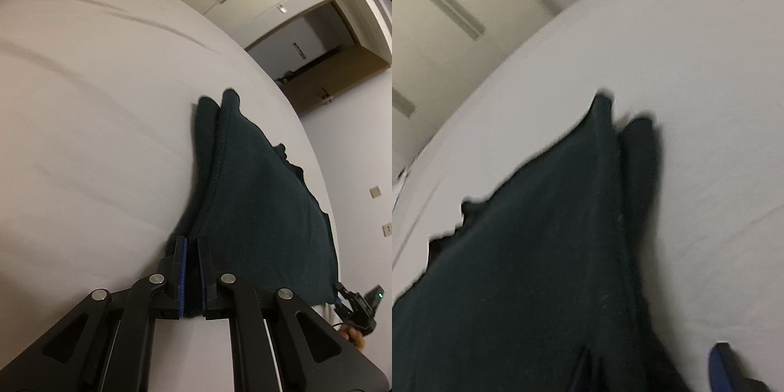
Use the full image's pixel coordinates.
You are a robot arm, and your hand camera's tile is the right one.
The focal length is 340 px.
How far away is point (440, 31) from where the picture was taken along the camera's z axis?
1796 millimetres

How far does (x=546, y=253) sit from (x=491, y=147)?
321 millimetres

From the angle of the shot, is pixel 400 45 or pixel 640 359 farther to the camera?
pixel 400 45

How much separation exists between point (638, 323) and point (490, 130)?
491mm

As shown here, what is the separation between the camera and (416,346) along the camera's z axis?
0.822 ft

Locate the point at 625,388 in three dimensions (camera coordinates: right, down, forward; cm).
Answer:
(1.1, 6.4, 10.0)

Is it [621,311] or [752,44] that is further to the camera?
[752,44]

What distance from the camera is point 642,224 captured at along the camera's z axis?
6.35 inches

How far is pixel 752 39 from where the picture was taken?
200 millimetres

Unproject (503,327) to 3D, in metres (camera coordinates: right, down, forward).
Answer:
(-0.049, 0.070, 0.173)

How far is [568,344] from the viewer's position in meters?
0.137

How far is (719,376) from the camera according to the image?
0.082 m

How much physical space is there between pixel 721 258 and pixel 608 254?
1.85 inches

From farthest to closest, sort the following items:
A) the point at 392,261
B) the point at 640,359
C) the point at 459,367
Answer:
1. the point at 392,261
2. the point at 459,367
3. the point at 640,359

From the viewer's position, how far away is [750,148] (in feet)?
0.469

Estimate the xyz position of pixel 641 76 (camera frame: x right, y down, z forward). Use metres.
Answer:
(0.041, -0.101, 0.269)

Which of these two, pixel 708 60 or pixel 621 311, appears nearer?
pixel 621 311

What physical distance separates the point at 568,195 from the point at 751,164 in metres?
0.105

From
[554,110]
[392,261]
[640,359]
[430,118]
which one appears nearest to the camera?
[640,359]

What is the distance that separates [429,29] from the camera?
5.815ft

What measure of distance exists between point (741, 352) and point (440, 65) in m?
2.302

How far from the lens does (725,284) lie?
0.368 feet

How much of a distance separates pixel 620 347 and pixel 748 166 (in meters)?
0.094
